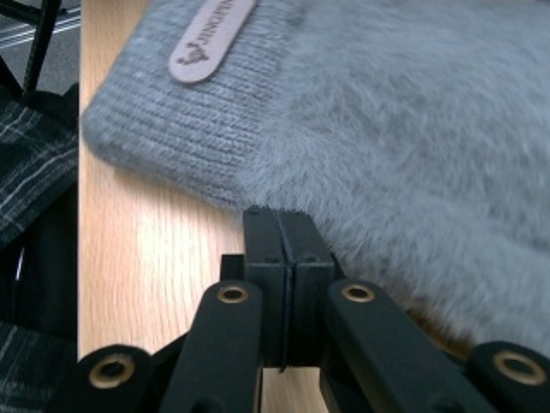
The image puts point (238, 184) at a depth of 10.4 centimeters.
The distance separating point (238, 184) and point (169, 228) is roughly 3.2 centimeters.
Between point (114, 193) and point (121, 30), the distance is 8.1 centimeters.
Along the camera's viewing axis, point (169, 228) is 12.1 centimeters out.
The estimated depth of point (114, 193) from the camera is 12.7 centimeters.
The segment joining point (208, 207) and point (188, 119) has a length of 2.8 centimeters.
